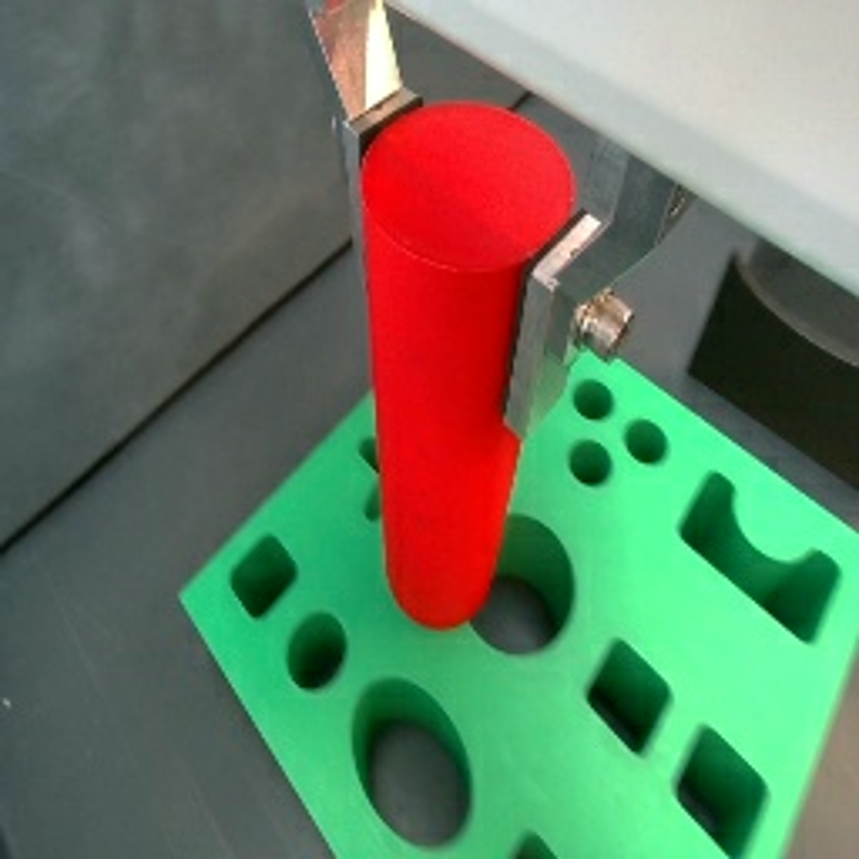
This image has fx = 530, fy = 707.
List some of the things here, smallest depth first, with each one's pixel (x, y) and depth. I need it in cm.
1. green board with holes: [682, 696], 21.4 cm
2. black plastic part: [780, 343], 30.2 cm

